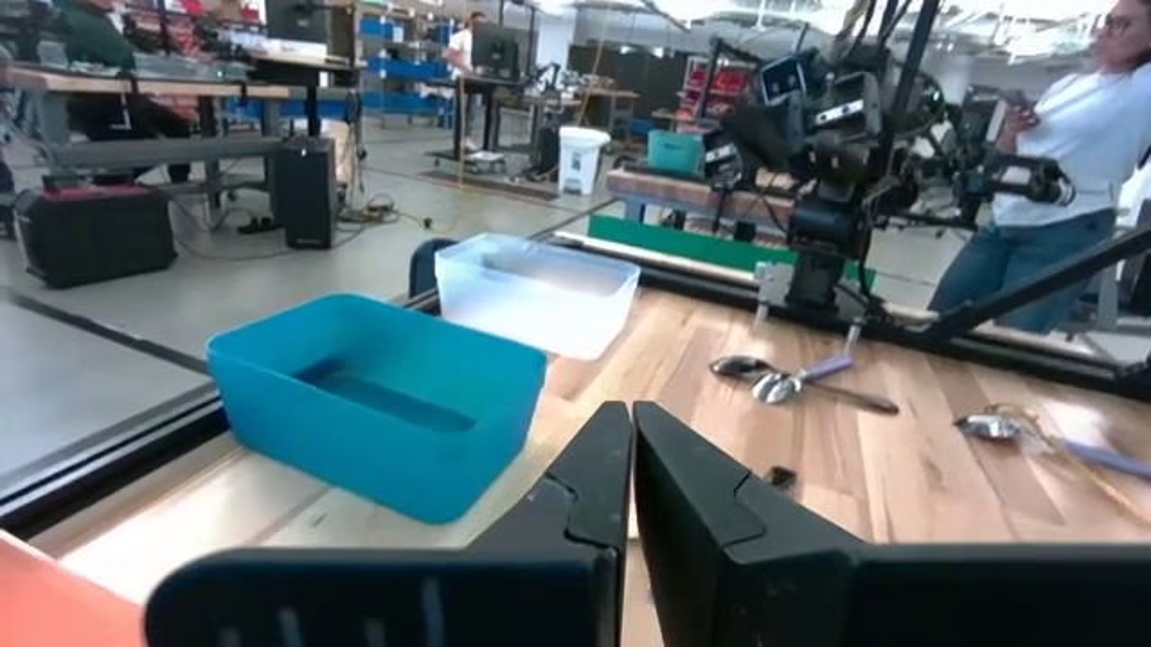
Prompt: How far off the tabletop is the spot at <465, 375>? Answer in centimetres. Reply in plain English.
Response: The spot at <465, 375> is 2.4 centimetres above the tabletop.

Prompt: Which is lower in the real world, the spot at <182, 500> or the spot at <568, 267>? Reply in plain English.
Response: The one that's lower is the spot at <182, 500>.

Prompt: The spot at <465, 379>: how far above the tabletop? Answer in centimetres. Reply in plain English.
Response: Measured up from the tabletop, the spot at <465, 379> is at 2.0 centimetres.

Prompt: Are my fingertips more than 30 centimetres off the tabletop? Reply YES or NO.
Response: NO

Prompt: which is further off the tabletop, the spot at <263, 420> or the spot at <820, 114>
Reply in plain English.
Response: Of the spot at <263, 420> and the spot at <820, 114>, the spot at <820, 114> is higher.

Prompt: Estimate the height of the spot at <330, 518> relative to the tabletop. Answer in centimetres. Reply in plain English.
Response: Relative to the tabletop, the height of the spot at <330, 518> is 0.0 centimetres.

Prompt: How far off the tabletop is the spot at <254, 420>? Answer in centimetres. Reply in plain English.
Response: Measured up from the tabletop, the spot at <254, 420> is at 2.6 centimetres.

